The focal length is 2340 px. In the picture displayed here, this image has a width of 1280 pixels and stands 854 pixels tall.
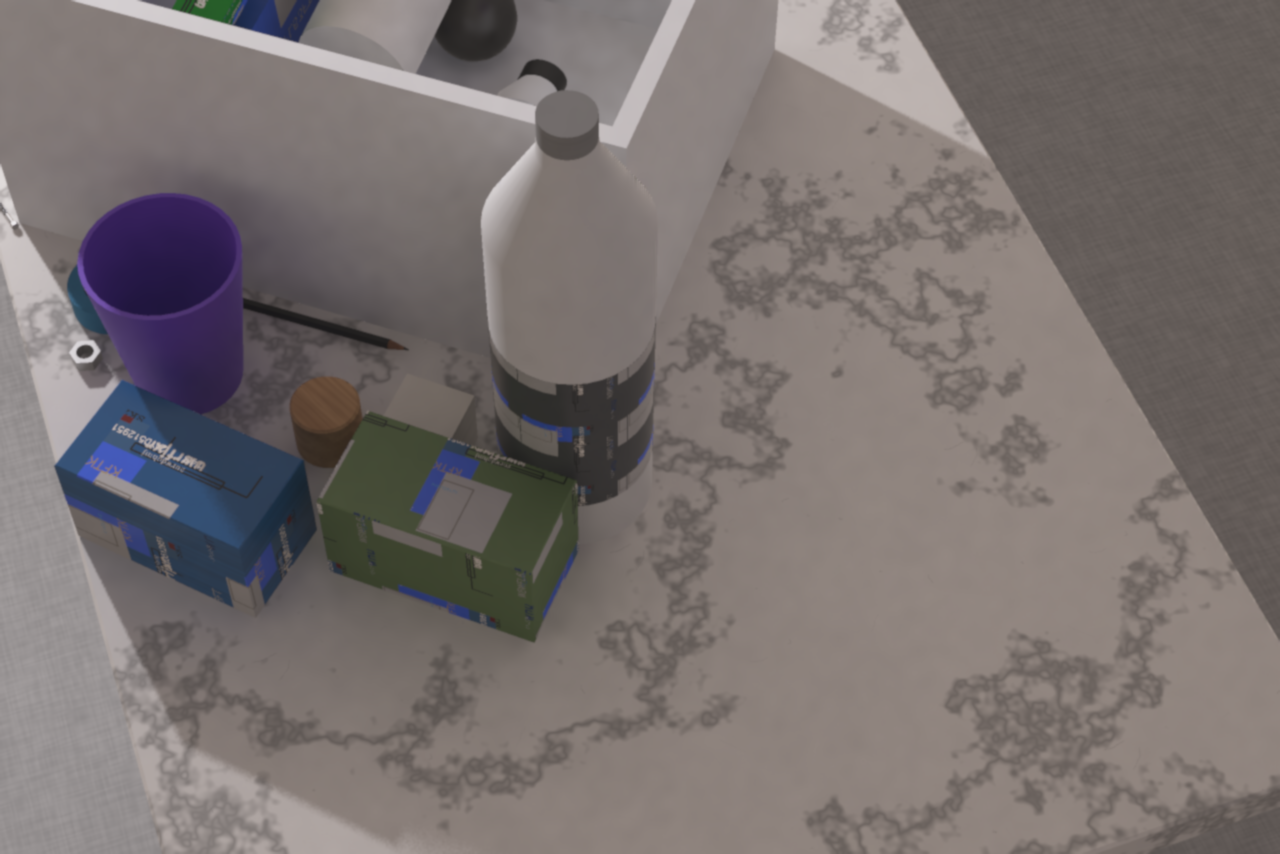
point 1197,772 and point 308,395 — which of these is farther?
point 308,395

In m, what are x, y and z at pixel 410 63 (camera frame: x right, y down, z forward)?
(-0.140, -0.222, 1.430)

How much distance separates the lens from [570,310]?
45.35 inches

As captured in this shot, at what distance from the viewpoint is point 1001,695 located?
127.7 cm

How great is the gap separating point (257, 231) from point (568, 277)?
1.029ft

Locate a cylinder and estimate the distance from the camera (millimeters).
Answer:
(324, 419), 1332 millimeters

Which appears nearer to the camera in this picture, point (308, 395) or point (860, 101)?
point (308, 395)

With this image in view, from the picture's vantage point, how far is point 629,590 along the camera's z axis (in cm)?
131.3

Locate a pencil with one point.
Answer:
[321,325]

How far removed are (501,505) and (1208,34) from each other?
6.083ft

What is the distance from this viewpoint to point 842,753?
1.256m

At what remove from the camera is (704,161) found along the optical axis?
56.08 inches

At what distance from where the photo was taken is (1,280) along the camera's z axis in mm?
2628

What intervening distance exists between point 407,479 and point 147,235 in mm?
225

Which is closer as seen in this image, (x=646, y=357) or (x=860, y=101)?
(x=646, y=357)

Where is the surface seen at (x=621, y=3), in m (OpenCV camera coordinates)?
(-0.012, -0.280, 1.549)

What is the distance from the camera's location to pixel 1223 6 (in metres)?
2.890

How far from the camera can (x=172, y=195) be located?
133.0cm

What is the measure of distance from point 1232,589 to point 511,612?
405 millimetres
